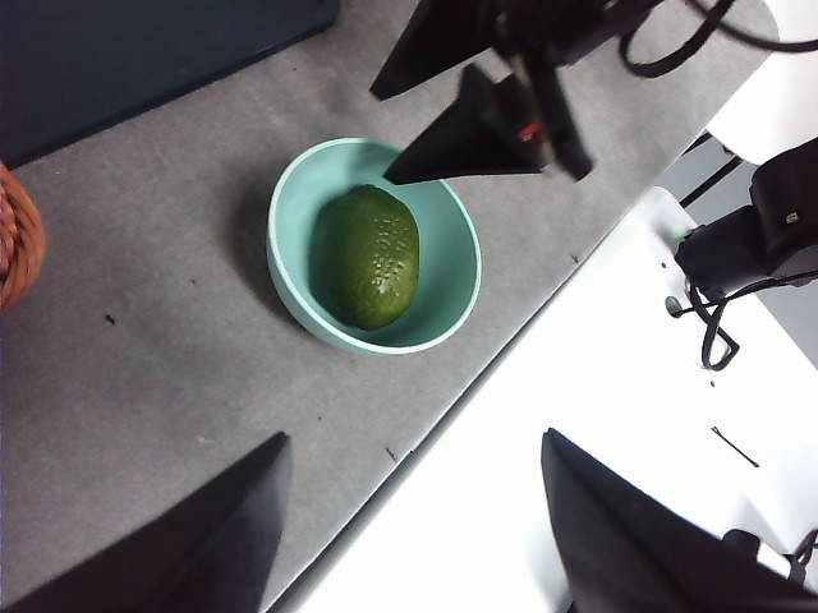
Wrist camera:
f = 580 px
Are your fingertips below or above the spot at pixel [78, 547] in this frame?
The fingertips appear above the spot at pixel [78, 547] in the frame.

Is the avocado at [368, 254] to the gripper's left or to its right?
From what I can see, left.

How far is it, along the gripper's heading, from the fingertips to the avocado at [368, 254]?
The avocado at [368, 254] is 0.189 metres ahead.

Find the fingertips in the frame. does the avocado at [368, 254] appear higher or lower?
In the frame, the avocado at [368, 254] appears higher than the fingertips.

